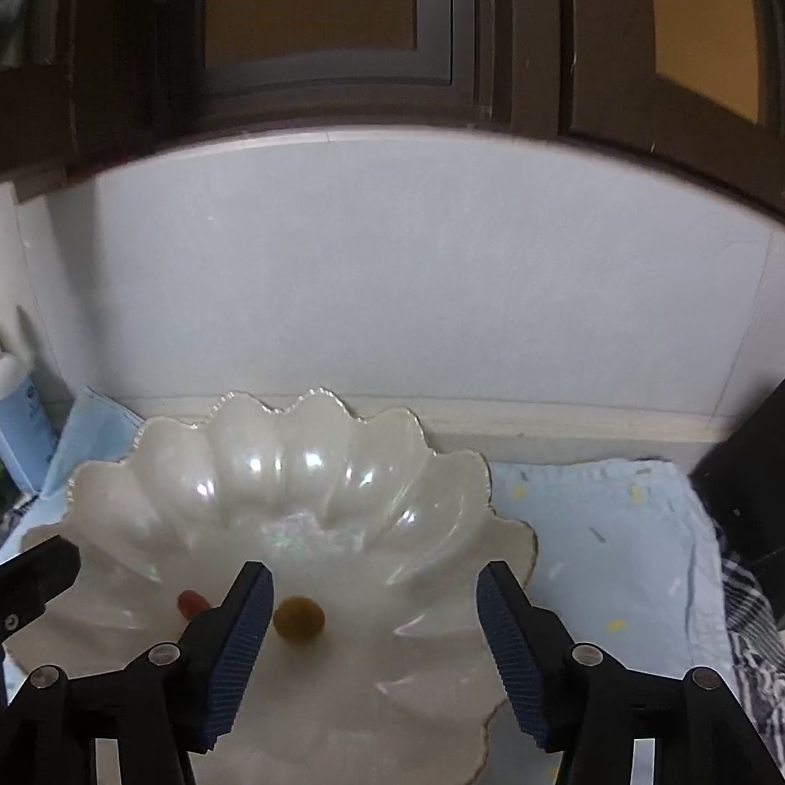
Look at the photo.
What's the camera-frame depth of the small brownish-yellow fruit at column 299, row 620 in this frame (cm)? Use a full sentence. From where the picture was taken, the small brownish-yellow fruit at column 299, row 620 is about 22.7 centimeters away.
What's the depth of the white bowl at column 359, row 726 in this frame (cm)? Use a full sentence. From where the picture was taken, the white bowl at column 359, row 726 is about 18.4 centimeters away.
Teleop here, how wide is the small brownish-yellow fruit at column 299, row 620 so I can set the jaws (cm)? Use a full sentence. Width-wise, the small brownish-yellow fruit at column 299, row 620 comes in at 2.7 centimeters.
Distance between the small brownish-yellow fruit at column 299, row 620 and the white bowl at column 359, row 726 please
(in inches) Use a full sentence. The distance separating the small brownish-yellow fruit at column 299, row 620 and the white bowl at column 359, row 726 is roughly 2.7 inches.
